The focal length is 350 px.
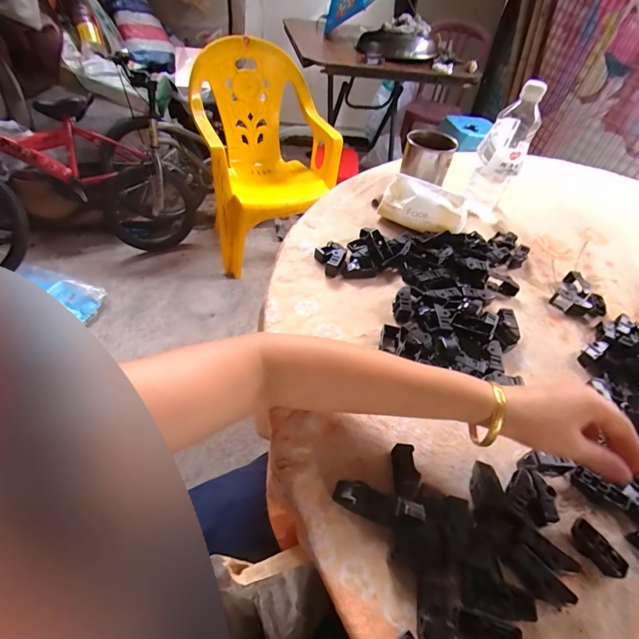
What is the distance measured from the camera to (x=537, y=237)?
0.636m

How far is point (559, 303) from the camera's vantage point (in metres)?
0.514

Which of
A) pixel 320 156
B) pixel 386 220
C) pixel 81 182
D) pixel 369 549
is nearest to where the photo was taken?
pixel 369 549

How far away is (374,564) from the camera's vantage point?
0.957 ft

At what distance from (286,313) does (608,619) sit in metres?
0.409

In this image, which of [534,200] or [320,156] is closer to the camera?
[534,200]

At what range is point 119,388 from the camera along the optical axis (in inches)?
6.99

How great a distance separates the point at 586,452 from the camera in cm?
27.2

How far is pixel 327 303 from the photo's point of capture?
0.481 metres

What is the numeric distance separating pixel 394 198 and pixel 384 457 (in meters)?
0.432

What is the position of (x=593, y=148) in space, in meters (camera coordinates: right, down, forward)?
(1.619, -1.010, 2.078)

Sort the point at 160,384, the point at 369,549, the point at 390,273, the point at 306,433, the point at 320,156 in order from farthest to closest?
the point at 320,156 > the point at 390,273 > the point at 306,433 > the point at 369,549 > the point at 160,384

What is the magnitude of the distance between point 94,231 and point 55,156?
11.23 inches

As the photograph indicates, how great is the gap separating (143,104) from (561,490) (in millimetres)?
1653

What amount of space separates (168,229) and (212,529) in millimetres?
1421

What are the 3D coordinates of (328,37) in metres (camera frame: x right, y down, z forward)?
(0.046, -1.440, 1.800)

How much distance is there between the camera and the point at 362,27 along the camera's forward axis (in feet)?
5.908

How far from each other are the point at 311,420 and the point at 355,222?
0.370 metres

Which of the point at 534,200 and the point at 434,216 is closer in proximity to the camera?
the point at 434,216

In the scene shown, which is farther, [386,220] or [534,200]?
[534,200]

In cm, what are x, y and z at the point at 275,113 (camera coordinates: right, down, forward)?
(-19.6, -92.1, 157.6)

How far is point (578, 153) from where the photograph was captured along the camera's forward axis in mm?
2182

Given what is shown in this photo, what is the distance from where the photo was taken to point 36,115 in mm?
1196
